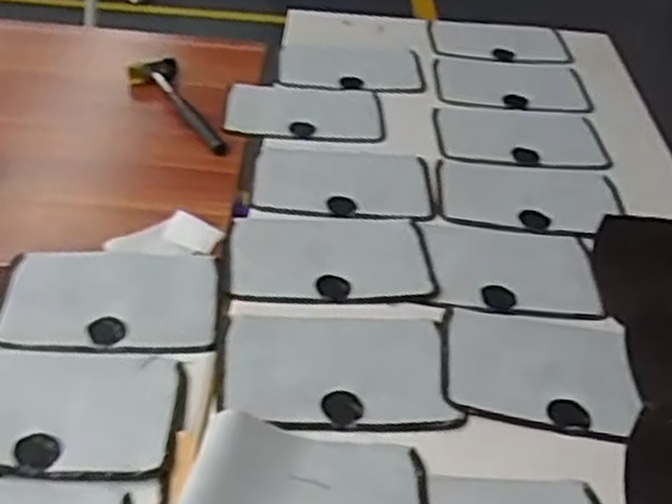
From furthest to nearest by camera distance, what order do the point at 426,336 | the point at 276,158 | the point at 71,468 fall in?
the point at 276,158, the point at 426,336, the point at 71,468

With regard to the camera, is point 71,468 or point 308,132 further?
point 308,132

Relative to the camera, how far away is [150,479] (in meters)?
0.638

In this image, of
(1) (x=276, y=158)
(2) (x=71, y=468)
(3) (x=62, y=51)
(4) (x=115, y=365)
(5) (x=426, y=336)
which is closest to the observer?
(2) (x=71, y=468)

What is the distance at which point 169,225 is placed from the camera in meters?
0.878

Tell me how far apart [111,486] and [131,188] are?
1.352 feet

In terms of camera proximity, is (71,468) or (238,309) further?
(238,309)

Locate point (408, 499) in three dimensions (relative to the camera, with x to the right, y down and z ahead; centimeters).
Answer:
(5.7, 19.6, 65.2)

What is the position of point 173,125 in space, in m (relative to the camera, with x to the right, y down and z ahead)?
(-0.211, -0.164, 1.037)

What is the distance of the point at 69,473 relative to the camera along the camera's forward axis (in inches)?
24.98

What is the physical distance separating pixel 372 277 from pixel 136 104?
44.2cm

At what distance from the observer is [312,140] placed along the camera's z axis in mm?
1052

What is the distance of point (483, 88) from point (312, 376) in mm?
582

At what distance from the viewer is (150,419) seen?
2.213 feet

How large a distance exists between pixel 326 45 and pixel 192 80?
253mm

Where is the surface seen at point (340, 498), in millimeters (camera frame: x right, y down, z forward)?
(3, 195, 646)

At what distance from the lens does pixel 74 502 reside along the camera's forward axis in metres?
0.618

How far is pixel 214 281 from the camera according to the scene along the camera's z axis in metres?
0.821

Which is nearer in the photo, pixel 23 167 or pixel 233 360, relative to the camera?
pixel 233 360

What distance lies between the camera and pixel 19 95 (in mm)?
1081

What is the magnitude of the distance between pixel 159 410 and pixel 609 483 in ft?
1.217

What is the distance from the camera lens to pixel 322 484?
2.143 ft

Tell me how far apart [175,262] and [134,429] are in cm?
22.4
